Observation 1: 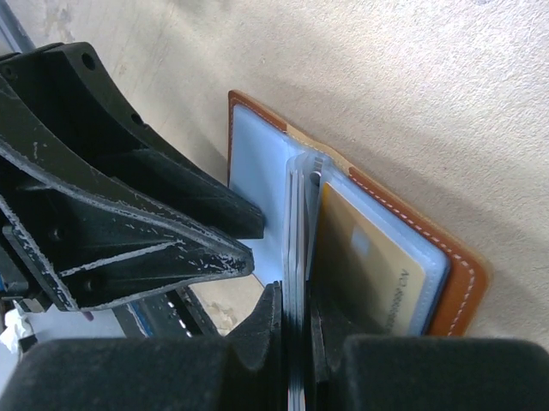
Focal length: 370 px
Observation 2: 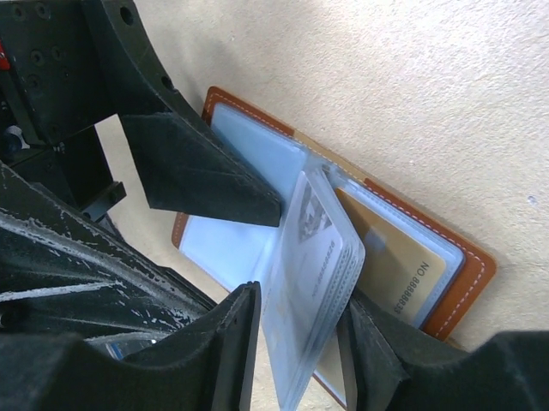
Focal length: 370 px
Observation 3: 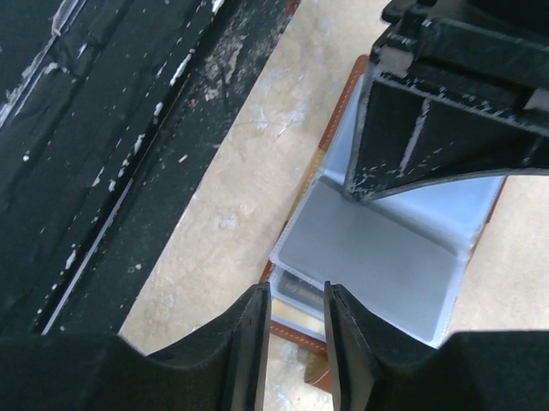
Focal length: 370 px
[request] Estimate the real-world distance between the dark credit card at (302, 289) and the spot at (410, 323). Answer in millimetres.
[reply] 57mm.
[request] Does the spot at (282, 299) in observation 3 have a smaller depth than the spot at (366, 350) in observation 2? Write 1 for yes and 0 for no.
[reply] 0
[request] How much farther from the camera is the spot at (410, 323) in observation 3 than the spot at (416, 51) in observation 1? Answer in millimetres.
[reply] 43mm.
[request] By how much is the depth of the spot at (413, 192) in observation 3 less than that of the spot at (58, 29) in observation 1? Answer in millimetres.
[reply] 206mm.
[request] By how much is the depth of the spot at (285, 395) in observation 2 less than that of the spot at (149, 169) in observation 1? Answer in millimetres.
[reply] 44mm.
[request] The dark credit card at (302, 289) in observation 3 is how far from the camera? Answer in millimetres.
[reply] 194mm.
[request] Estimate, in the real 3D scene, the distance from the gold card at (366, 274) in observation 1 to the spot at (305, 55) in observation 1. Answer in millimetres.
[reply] 109mm.
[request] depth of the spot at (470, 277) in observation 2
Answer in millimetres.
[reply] 128mm.
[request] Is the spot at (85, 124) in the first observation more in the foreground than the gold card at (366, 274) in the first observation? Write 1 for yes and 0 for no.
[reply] 0
